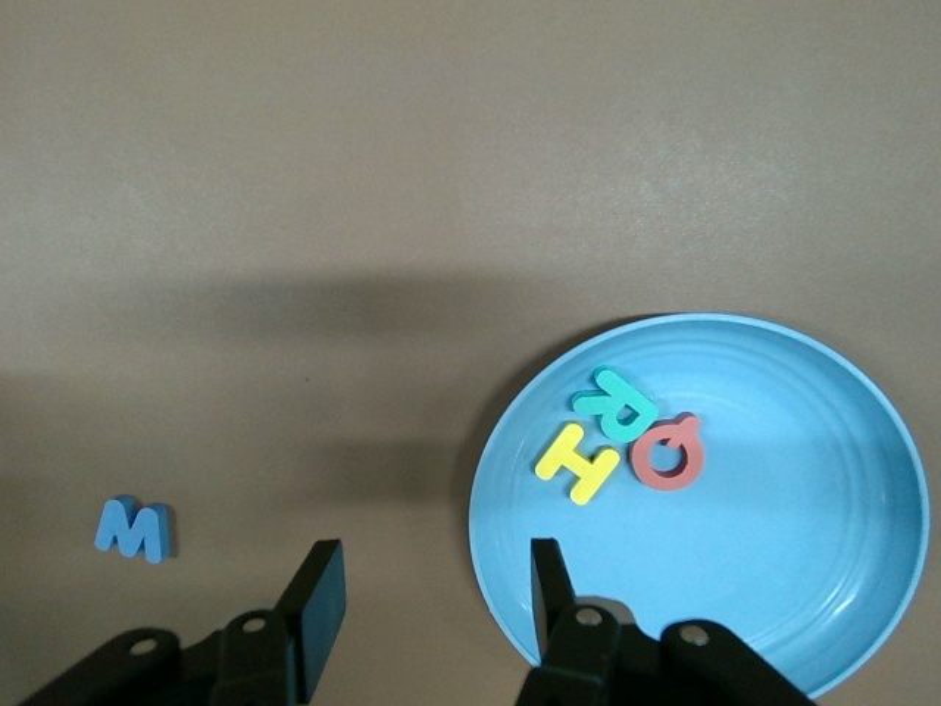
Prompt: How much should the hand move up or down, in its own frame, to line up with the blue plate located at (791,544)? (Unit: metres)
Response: Down 0.041 metres

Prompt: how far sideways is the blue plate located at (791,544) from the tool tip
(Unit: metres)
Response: Right 0.161 metres

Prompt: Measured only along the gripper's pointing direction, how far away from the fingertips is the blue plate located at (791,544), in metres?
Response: 0.096 metres

